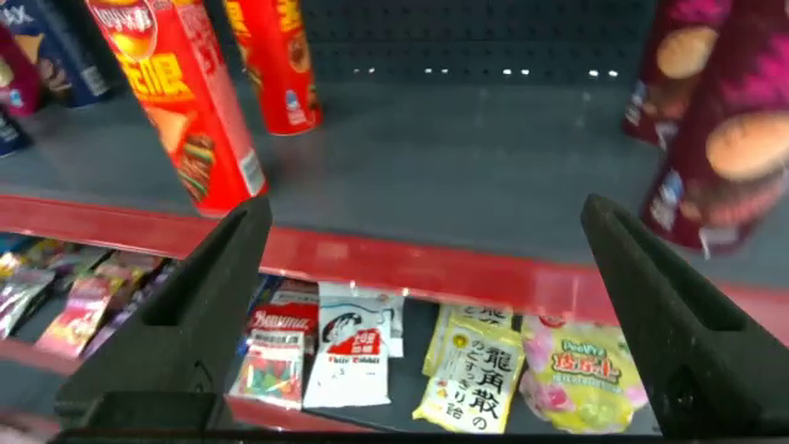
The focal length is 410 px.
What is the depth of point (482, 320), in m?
0.713
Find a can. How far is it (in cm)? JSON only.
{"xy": [157, 31], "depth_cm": 23.6}
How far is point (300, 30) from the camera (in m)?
0.412
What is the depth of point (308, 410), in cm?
63.8
